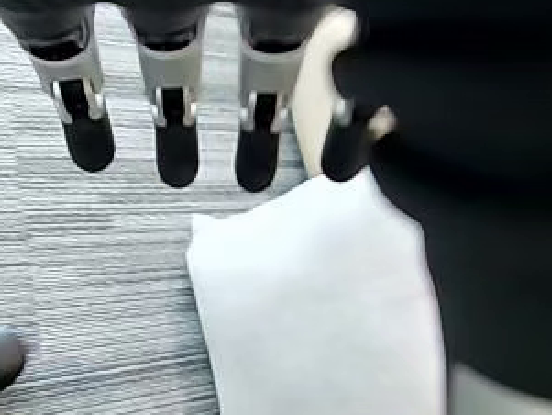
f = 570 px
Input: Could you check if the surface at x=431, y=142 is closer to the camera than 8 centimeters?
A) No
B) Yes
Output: B
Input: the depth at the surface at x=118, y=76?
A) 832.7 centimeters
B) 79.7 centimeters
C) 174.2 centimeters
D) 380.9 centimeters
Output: B
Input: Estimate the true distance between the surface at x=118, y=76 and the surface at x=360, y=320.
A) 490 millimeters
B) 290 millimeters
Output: A
